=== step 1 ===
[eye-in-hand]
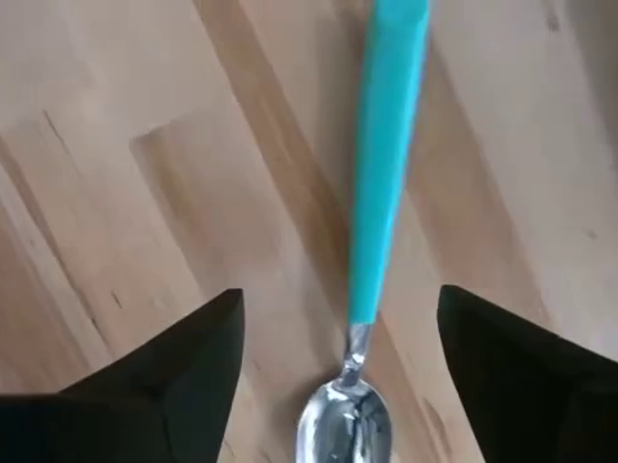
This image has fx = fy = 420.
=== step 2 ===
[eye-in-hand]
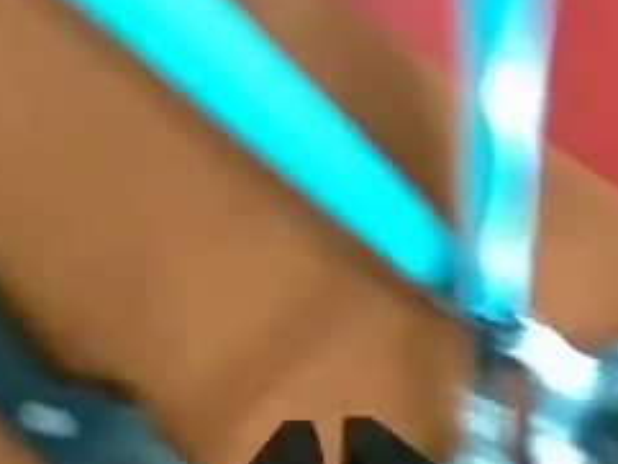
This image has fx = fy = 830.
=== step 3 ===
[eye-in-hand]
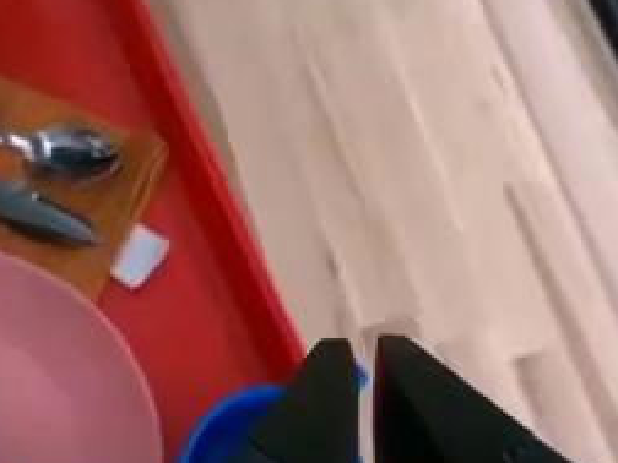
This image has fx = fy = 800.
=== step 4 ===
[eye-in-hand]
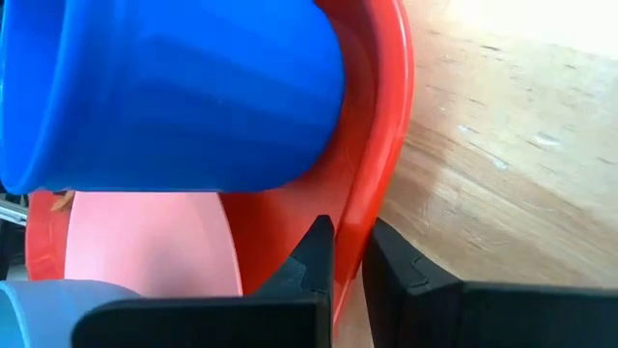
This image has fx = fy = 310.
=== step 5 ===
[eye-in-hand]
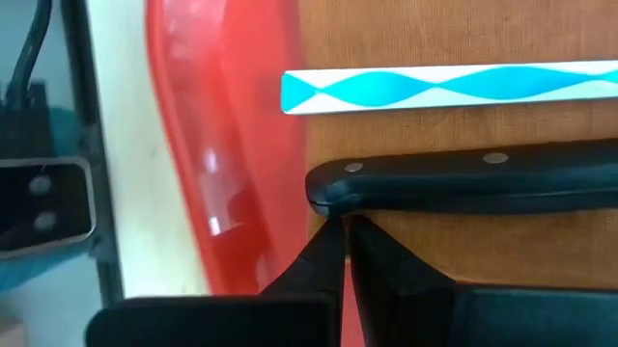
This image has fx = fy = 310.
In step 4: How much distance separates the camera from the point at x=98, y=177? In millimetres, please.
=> 75
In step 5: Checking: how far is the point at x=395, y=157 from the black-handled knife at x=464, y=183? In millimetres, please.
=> 21
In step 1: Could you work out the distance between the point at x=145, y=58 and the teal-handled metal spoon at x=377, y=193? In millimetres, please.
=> 95
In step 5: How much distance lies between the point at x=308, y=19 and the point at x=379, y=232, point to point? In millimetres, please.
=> 75
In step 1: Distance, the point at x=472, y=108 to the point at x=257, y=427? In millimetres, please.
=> 153
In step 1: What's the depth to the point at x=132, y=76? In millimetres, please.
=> 148
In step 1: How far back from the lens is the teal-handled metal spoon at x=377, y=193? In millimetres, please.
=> 145
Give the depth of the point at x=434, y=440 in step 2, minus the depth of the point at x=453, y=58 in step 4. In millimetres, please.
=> 42
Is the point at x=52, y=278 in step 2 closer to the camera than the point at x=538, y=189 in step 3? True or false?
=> true
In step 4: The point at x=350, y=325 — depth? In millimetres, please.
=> 114
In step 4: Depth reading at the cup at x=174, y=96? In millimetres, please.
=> 70
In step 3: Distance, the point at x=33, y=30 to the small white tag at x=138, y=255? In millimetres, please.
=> 169
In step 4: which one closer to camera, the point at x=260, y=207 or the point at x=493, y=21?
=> point at x=493, y=21
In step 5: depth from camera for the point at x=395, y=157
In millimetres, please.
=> 95
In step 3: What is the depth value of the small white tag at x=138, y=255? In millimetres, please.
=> 467
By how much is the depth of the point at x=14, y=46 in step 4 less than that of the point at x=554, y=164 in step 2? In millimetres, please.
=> 58
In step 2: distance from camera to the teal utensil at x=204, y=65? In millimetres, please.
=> 148
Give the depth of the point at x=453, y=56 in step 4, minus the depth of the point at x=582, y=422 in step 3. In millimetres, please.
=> -409
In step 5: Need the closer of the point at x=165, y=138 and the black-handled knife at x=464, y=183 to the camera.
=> black-handled knife at x=464, y=183
